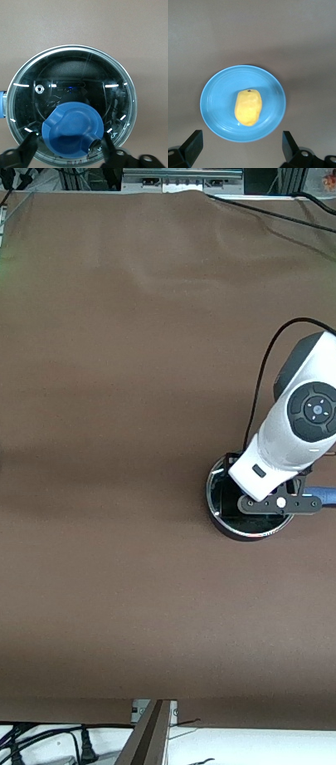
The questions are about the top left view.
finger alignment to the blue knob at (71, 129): Right by 0.4 centimeters and up by 2.0 centimeters
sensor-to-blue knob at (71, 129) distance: 13.6 centimeters
